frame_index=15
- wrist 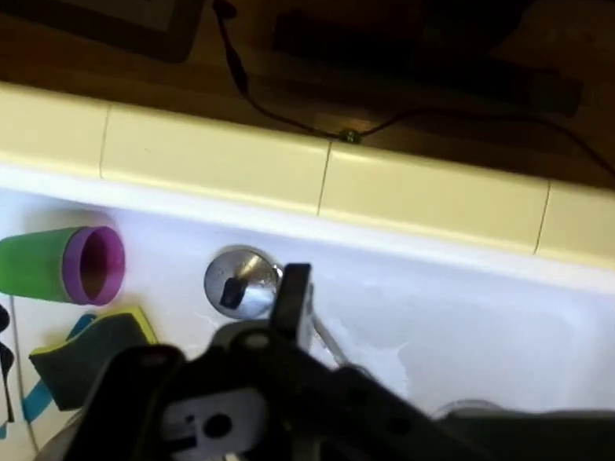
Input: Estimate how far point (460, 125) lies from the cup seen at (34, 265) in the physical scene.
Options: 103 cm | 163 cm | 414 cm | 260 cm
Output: 103 cm
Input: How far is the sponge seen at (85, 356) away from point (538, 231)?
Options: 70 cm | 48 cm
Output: 48 cm
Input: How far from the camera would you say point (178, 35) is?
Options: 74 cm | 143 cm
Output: 143 cm
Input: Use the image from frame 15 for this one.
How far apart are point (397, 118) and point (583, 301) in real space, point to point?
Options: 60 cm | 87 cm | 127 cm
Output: 87 cm
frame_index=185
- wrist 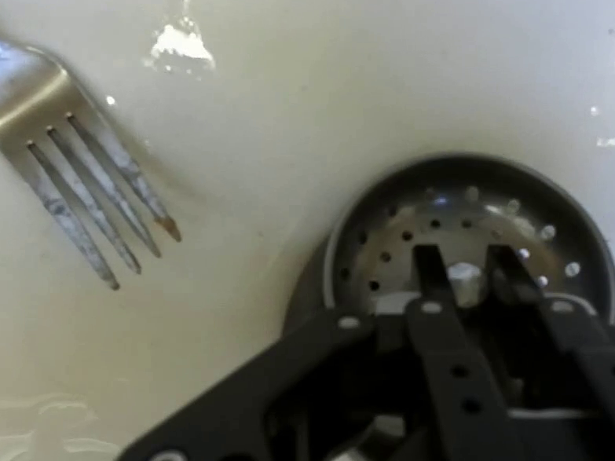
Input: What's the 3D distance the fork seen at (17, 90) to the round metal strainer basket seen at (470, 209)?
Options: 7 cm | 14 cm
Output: 14 cm
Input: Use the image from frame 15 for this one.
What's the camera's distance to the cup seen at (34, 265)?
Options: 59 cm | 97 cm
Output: 59 cm
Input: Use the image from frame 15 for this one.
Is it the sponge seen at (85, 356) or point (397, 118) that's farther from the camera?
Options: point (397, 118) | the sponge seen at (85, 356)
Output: point (397, 118)
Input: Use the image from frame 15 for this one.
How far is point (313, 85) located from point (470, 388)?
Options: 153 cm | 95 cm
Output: 95 cm
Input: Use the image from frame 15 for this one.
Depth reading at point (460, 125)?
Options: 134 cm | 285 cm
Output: 134 cm
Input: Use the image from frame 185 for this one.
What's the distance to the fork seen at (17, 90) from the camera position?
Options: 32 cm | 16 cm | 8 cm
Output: 16 cm
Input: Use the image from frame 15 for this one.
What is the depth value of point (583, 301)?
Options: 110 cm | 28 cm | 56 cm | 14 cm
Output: 56 cm
